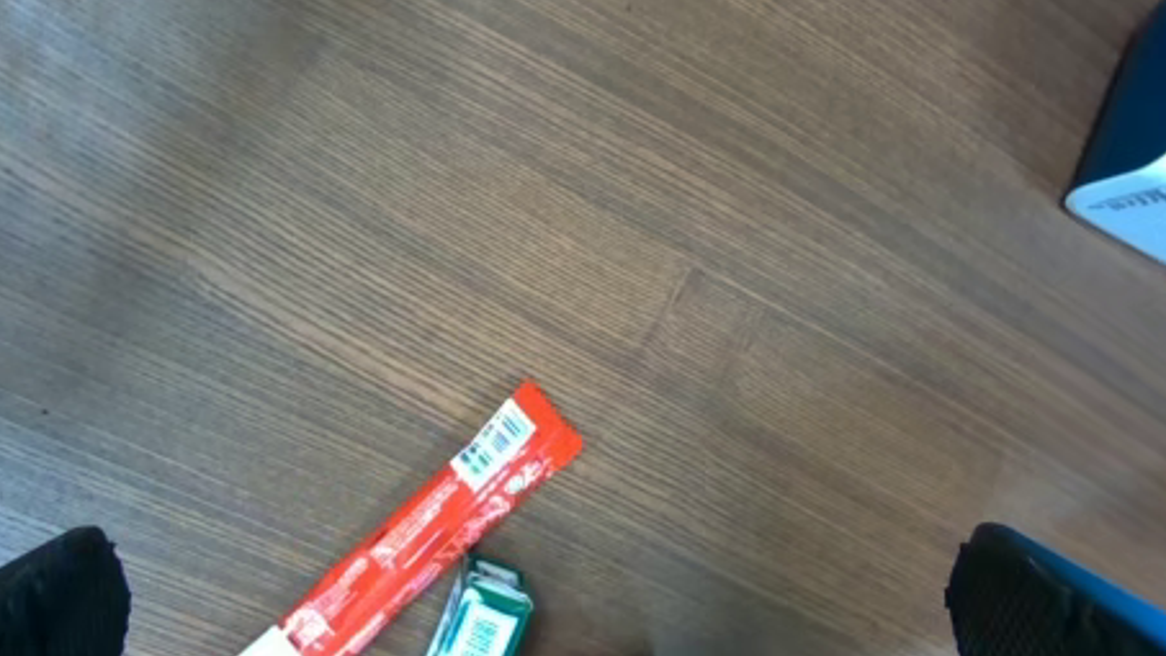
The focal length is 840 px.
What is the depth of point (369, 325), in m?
0.31
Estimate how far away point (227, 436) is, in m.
0.30
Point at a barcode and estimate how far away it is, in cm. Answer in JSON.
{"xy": [508, 428], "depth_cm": 31.1}
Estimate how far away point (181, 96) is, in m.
0.29
